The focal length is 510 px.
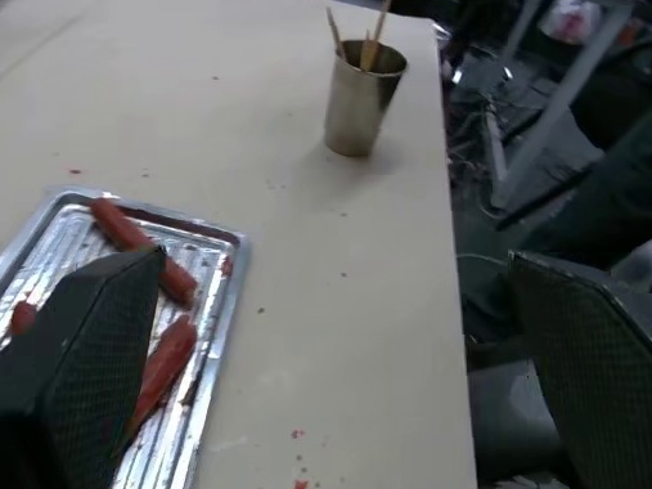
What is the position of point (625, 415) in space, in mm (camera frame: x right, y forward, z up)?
(41, 72, -23)

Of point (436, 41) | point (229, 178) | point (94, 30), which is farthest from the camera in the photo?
point (436, 41)

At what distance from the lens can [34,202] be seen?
0.328 m

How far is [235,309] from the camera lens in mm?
296

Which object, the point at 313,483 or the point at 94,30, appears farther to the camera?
the point at 94,30

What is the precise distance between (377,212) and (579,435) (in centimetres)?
31.8

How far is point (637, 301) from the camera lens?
0.077m

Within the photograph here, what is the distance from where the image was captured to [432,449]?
262 mm

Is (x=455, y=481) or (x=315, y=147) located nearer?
(x=455, y=481)

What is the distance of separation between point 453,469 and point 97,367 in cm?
23.3

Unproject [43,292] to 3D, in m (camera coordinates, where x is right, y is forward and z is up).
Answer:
(-0.157, 0.272, -0.027)

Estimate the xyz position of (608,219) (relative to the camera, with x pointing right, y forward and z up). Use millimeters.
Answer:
(505, 932, 45)

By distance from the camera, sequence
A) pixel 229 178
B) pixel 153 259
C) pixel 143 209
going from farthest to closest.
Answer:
pixel 229 178
pixel 143 209
pixel 153 259

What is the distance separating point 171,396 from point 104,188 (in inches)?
6.76

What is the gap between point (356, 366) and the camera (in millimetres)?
287

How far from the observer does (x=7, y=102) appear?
1.310 feet

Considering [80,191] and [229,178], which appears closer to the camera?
[80,191]

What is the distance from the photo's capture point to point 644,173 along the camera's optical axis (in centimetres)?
88.8

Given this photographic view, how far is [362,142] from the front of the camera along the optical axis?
43.3 cm

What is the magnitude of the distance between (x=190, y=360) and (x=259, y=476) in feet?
0.228

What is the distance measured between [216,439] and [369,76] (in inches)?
11.11

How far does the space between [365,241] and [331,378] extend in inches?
4.73

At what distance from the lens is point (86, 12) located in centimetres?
54.3
